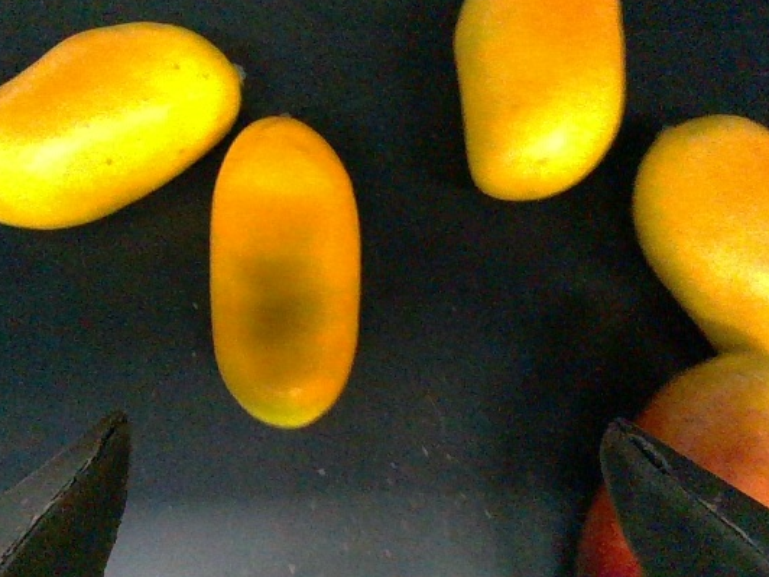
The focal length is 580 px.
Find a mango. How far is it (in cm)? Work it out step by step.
Position in the image: (126, 101)
Edges: (42, 57), (141, 197)
Apparent size = sqrt((141 - 42)^2 + (197 - 57)^2) = 171 px
Physical size ≈ 6.1 cm
Distance = focal length * physical size / apparent size = 580 * 6.1 / 171 = 20.7 cm
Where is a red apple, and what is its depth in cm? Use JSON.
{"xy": [714, 412], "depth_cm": 16.7}
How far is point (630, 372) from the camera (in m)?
0.221
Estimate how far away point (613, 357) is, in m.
0.223
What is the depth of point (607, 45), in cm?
19.9
